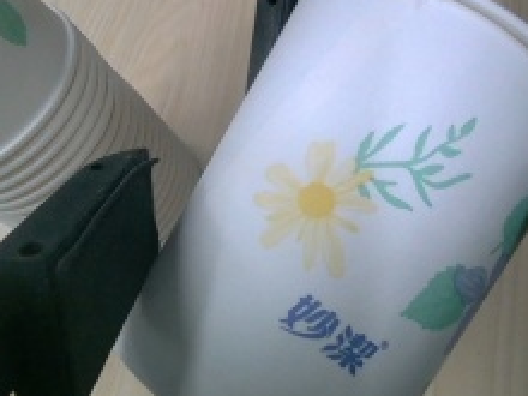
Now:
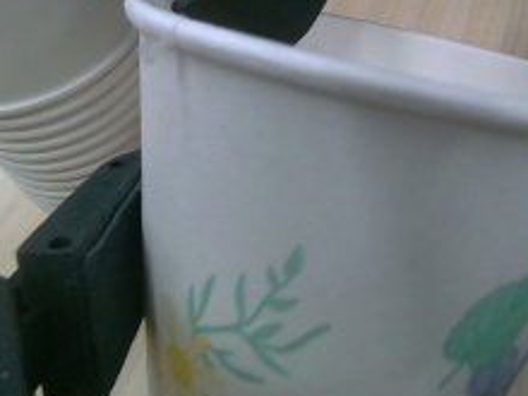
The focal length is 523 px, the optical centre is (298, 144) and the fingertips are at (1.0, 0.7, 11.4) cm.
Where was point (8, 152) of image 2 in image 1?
out of view
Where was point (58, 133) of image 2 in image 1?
[37, 171]
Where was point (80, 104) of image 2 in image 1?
[47, 138]
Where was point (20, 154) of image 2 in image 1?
[8, 202]
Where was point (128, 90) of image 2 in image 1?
[85, 115]
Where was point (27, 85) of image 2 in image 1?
out of view
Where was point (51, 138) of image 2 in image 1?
[32, 177]
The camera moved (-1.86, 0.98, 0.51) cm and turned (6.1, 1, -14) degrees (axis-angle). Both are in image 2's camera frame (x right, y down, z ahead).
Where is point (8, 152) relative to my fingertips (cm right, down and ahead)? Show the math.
Match in image 1: out of view, so can't triangulate
Estimated depth: about 16.6 cm
Right of the camera = (x - centre x) * depth / focal length = (8 - 298) * 16.6 / 523 = -9.2 cm
Down from the camera = (y - centre y) * depth / focal length = (152 - 144) * 16.6 / 523 = 0.3 cm
Offset = (right, down, depth) - fingertips = (-9.2, 0.3, 16.6) - (1.0, 0.7, 11.4) = (-10.2, -0.4, 5.2) cm
If I closed now, would that point be between the fingertips? no
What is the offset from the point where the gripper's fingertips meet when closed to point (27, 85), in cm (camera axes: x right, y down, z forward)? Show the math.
Match in image 1: out of view, so can't triangulate
Estimated depth: about 14.7 cm
Right of the camera = (x - centre x) * depth / focal length = (27 - 298) * 14.7 / 523 = -7.6 cm
Down from the camera = (y - centre y) * depth / focal length = (85 - 144) * 14.7 / 523 = -1.7 cm
Offset = (right, down, depth) - fingertips = (-7.6, -1.7, 14.7) - (1.0, 0.7, 11.4) = (-8.6, -2.4, 3.3) cm
If I closed now, would that point be between the fingertips? no
